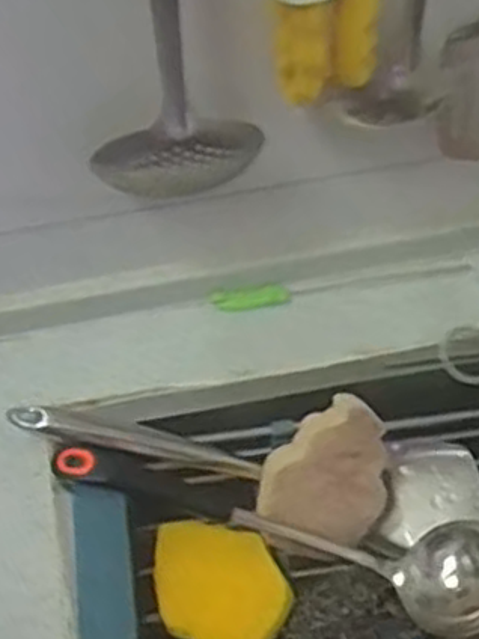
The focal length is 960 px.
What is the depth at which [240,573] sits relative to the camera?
26.97 inches

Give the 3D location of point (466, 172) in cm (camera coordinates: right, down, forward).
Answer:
(17.2, -11.1, 74.1)

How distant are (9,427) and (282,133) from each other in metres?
0.287

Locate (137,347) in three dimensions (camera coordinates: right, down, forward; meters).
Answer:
(-0.079, 0.022, 0.741)

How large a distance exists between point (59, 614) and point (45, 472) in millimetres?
104

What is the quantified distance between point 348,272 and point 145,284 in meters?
0.164

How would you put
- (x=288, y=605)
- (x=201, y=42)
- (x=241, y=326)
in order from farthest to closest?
(x=241, y=326)
(x=288, y=605)
(x=201, y=42)

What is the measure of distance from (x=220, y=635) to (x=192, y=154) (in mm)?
332

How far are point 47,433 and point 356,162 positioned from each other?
0.983ft

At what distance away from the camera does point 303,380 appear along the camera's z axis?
734 millimetres

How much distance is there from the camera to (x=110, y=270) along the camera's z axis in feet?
2.389

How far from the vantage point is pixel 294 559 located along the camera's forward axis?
0.749 meters

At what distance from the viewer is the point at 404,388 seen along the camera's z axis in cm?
73.7

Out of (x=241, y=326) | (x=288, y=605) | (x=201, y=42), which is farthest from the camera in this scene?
(x=241, y=326)

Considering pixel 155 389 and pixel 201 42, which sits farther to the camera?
pixel 155 389

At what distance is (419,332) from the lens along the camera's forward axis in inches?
29.47

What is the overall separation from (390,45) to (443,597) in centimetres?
37.6

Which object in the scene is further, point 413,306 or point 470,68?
point 413,306

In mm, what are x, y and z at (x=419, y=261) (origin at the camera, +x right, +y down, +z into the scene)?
(146, -47, 785)

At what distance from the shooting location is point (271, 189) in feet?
2.316

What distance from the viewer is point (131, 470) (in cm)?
68.6

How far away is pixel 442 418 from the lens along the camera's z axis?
74.4 cm

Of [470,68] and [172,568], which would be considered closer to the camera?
[470,68]
